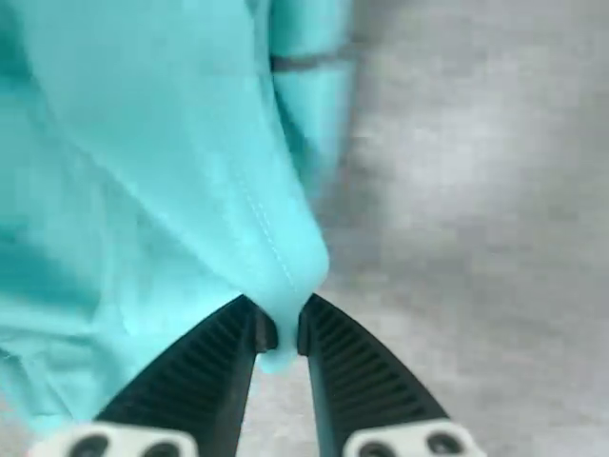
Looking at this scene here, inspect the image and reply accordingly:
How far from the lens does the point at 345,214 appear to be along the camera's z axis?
14.5 centimetres

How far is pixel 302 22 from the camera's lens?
4.32 inches

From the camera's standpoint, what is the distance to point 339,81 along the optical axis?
0.119m

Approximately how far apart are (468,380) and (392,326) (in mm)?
44

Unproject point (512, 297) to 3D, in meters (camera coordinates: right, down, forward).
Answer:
(0.074, 0.025, 0.159)

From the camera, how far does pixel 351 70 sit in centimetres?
12.0

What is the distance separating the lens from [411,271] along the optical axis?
0.509 ft

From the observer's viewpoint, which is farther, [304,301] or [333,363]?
[304,301]

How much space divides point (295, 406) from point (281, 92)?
0.446 feet

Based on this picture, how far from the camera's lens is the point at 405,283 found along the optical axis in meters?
0.158

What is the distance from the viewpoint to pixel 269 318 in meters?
0.125

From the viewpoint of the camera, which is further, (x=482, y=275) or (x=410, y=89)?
(x=482, y=275)

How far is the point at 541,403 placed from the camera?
18.6 centimetres

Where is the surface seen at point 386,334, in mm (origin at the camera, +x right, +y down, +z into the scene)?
(29, 42, 170)

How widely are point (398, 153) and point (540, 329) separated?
94 mm

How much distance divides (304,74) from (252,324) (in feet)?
0.228

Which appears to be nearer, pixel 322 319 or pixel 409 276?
pixel 322 319

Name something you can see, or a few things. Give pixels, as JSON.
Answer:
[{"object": "teal shirt", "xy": [144, 143]}]
